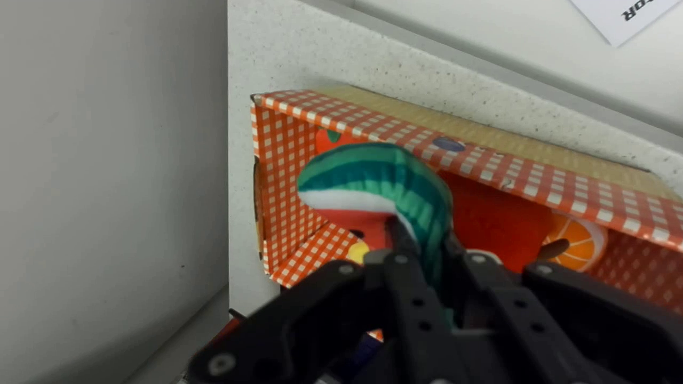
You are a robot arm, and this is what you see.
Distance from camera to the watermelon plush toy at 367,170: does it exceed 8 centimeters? Yes.
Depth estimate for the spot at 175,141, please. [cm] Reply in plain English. From where the picture was taken, the spot at 175,141 is about 47.6 centimeters away.
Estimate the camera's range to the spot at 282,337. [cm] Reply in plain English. Relative to the camera, the spot at 282,337 sits at a depth of 9.2 centimeters.
